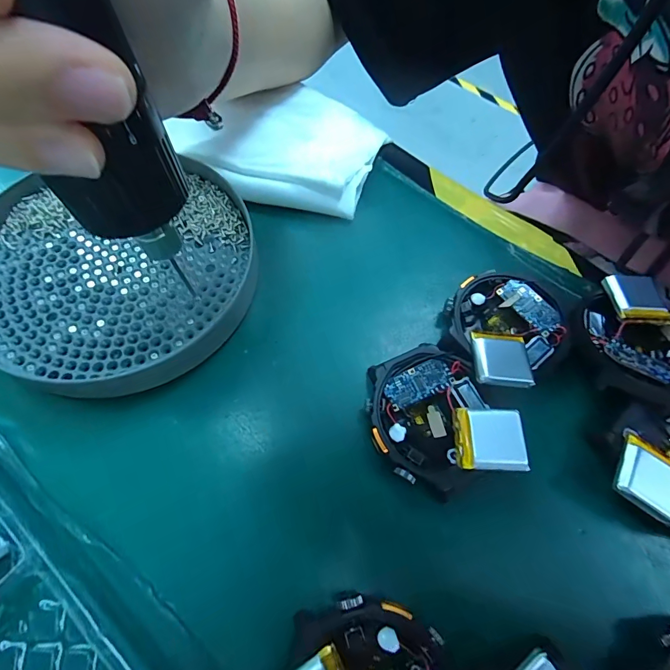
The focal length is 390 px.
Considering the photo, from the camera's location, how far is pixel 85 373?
0.143 m

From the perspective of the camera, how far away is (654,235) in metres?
0.276

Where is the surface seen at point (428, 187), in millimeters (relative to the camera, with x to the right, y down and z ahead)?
(50, -79, 205)

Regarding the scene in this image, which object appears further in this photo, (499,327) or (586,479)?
(499,327)

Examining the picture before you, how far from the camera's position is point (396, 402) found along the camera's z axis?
0.146 m

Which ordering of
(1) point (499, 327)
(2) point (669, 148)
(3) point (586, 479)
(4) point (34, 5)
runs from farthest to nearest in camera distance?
(2) point (669, 148) > (1) point (499, 327) > (3) point (586, 479) > (4) point (34, 5)

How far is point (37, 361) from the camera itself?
5.68 inches

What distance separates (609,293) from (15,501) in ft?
0.783

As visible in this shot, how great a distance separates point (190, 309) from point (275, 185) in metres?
0.074

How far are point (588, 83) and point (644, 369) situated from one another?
0.603 ft

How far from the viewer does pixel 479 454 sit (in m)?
0.133

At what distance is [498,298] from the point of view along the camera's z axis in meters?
0.171

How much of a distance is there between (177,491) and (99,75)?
0.141 m

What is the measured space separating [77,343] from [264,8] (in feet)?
0.762

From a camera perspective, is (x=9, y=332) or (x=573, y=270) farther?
(x=573, y=270)

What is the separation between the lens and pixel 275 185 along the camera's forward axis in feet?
0.609

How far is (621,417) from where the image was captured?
5.74 inches

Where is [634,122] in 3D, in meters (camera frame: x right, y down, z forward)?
(0.161, -0.115, 0.207)

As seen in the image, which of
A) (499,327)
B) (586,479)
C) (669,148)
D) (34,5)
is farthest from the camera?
(669,148)

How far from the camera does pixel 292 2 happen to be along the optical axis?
9.38 inches

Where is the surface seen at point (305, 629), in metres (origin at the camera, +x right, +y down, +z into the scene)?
(-0.009, 0.088, 0.115)

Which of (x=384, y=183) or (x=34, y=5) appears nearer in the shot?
(x=34, y=5)

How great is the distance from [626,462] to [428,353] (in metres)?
0.076
